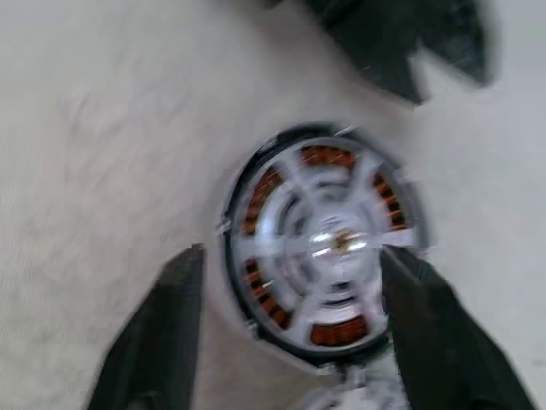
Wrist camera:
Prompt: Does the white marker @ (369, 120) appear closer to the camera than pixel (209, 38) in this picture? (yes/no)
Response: This image doesn't seem to have a white marker in it.

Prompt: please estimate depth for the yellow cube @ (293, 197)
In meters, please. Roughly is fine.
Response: I don't see any yellow cube in this image.

